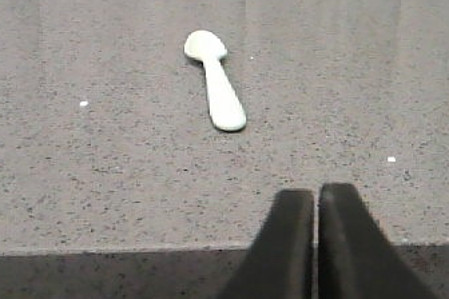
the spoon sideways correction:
80 mm left
